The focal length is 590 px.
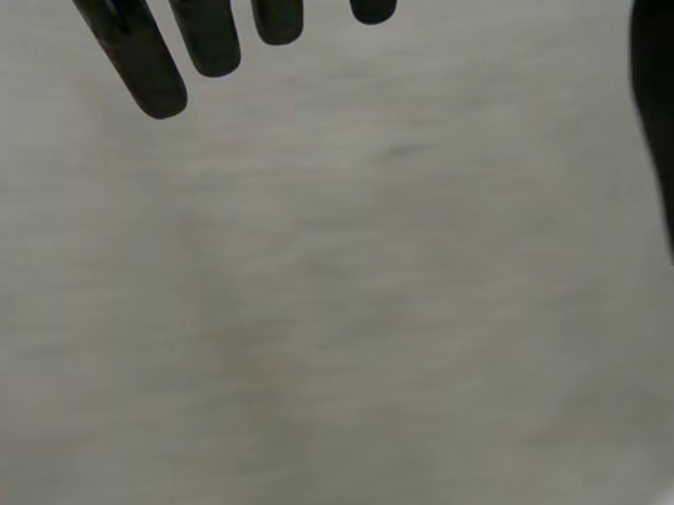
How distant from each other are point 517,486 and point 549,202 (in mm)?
378

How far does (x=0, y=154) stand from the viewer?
591 mm

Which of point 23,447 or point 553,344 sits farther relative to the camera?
point 553,344

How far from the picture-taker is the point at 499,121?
0.810 metres

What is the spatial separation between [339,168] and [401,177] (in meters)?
0.081

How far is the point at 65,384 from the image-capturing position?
0.553m

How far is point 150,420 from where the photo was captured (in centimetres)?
56.6

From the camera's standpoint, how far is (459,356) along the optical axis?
687 mm

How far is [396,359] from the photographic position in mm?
662

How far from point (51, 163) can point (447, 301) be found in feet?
1.479

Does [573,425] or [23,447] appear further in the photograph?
[573,425]

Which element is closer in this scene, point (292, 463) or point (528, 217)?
point (292, 463)

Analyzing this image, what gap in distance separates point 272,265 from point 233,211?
0.072 m

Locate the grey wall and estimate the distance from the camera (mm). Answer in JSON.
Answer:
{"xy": [287, 333], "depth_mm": 630}

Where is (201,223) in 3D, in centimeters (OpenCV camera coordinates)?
(-14.2, -3.1, 63.4)

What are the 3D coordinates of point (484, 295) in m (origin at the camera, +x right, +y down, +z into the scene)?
(0.185, 0.053, 0.722)

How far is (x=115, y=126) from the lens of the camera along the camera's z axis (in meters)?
0.635

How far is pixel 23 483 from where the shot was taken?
1.713 ft
